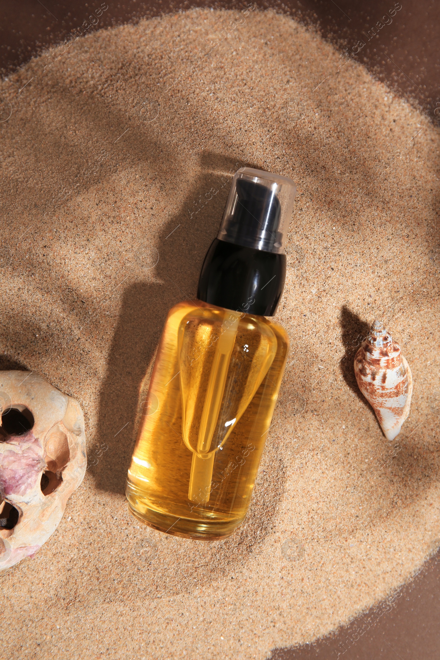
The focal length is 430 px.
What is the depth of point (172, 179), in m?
0.159
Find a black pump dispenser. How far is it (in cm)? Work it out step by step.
Pixel: (250, 245)
Opposite edges: (234, 309), (267, 173)
Size in the image = √((267 − 234)² + (309 − 173)²) = 140 px
Real size ≈ 4.3 cm
Depth = focal length × real size ÷ size in the image = 430 × 4.3 ÷ 140 = 13.2 cm
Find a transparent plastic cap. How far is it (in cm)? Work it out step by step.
Pixel: (258, 210)
Opposite edges: (249, 247), (267, 172)
Size in the image = √((267 − 249)² + (247 − 172)²) = 77 px
Real size ≈ 2.4 cm
Depth = focal length × real size ÷ size in the image = 430 × 2.4 ÷ 77 = 13.4 cm
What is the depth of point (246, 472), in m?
0.150
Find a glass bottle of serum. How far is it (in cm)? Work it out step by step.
Pixel: (217, 373)
Opposite edges: (175, 535), (268, 173)
Size in the image = √((268 − 175)² + (535 − 173)²) = 374 px
Real size ≈ 12.5 cm
Depth = focal length × real size ÷ size in the image = 430 × 12.5 ÷ 374 = 14.4 cm
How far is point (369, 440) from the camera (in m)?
0.175
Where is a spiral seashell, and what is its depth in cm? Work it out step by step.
Pixel: (384, 379)
Opposite edges: (373, 323), (394, 438)
Size in the image = √((394 − 373)² + (438 − 323)²) = 117 px
Real size ≈ 4.5 cm
Depth = focal length × real size ÷ size in the image = 430 × 4.5 ÷ 117 = 16.5 cm
